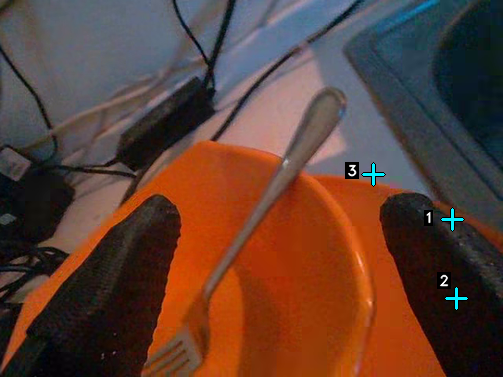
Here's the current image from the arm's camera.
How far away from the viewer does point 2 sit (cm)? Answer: about 6.7 cm
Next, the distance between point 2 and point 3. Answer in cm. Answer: about 13.5 cm
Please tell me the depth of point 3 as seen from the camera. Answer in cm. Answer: about 19.4 cm
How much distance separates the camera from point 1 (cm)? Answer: about 7.5 cm
